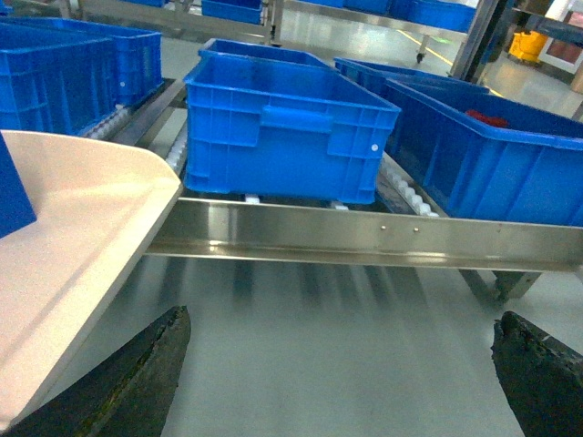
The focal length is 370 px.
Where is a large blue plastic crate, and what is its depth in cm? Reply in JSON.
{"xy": [56, 72], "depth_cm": 61.7}
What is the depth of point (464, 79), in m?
1.309
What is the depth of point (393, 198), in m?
0.671
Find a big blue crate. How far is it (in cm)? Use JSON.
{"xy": [278, 127], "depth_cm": 55.9}
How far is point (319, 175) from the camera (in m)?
0.614
